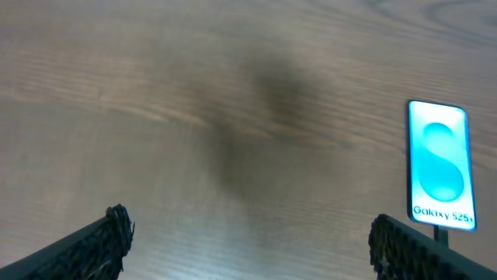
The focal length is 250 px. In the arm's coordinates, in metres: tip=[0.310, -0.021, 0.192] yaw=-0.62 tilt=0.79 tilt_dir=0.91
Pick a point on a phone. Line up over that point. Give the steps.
Phone: pixel (440, 194)
Spot straight below the gripper: (240, 227)
Gap right in the image: about 0.238 m
Gap up in the image: about 0.040 m
Image right, in the arm's axes = (cos(yaw), sin(yaw)) = (cos(-0.62), sin(-0.62)) = (0.814, -0.581)
Image up, in the arm's axes = (-sin(yaw), cos(yaw)) = (0.581, 0.814)
Move = gap right * image right + gap up * image up = 0.238 * (0.814, -0.581) + 0.040 * (0.581, 0.814) = (0.217, -0.106) m
Target = tip + move = (0.310, -0.021) + (0.217, -0.106) = (0.527, -0.127) m
Distance to move = sqrt(0.217^2 + (-0.106)^2) = 0.242 m
Already lined up (within 0.02 m)? 0.242 >= 0.02, so no
